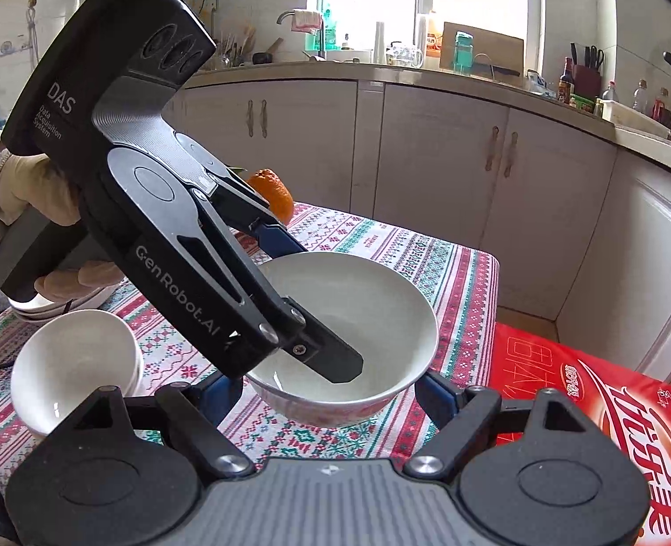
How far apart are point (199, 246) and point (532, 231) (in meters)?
1.103

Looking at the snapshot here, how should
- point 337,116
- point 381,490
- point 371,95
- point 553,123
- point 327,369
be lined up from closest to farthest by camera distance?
1. point 381,490
2. point 327,369
3. point 553,123
4. point 371,95
5. point 337,116

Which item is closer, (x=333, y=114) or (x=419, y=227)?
(x=333, y=114)

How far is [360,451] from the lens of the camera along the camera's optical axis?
213 millimetres

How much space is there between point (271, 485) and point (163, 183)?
10.0 cm

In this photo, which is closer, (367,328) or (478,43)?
(367,328)

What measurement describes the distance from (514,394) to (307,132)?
1.048 meters

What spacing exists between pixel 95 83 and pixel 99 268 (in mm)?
84

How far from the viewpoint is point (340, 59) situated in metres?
1.343

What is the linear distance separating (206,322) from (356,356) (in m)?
0.071

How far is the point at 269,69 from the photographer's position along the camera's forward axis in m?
0.976

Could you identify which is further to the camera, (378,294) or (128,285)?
(128,285)

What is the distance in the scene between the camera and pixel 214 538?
0.114 feet

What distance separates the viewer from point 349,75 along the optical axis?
905 millimetres

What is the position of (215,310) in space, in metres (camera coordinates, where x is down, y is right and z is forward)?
(0.010, -0.033, 0.085)

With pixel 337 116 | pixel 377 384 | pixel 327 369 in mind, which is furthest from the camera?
pixel 337 116

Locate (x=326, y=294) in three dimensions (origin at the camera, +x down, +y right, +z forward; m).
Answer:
(0.013, -0.005, 0.189)

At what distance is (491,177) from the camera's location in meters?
0.924

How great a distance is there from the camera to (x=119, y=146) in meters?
0.091

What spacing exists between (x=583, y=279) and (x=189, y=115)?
64.76 inches

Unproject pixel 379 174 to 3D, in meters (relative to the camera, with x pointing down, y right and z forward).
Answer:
(-0.331, 0.146, 1.069)

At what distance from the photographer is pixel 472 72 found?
1.059 meters

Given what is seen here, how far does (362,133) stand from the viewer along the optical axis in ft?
3.338
